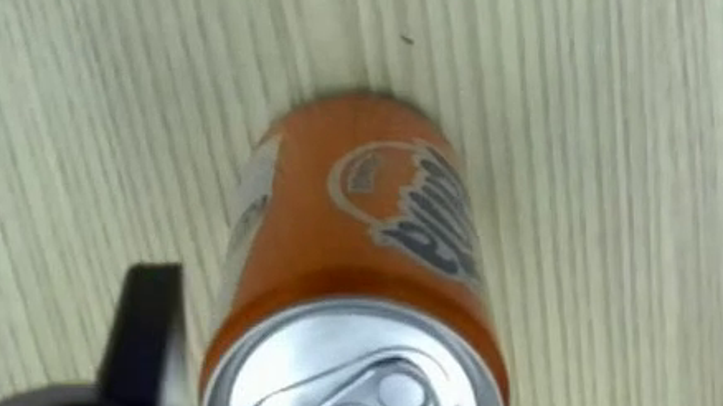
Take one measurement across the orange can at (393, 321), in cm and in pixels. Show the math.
True size ≈ 5.0 cm
Opposite edges: (224, 291), (497, 340)
Apparent size = √((497 - 224)² + (340 - 291)²) = 277 px
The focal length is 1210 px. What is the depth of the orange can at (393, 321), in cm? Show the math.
Depth = focal length · true size / apparent size = 1210 · 5.0 / 277 = 21.8 cm
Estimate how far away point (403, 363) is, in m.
0.206
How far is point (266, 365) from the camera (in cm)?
21.0
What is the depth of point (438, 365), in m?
0.206
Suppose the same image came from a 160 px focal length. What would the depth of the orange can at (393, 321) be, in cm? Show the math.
Depth = focal length · true size / apparent size = 160 · 5.0 / 277 = 2.9 cm
